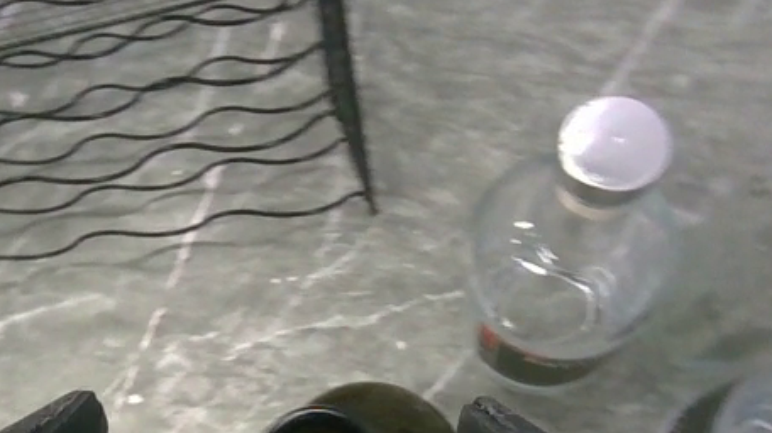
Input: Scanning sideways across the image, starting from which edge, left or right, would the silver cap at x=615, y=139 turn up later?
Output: Left
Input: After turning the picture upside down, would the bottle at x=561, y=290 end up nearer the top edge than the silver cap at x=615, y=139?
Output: Yes
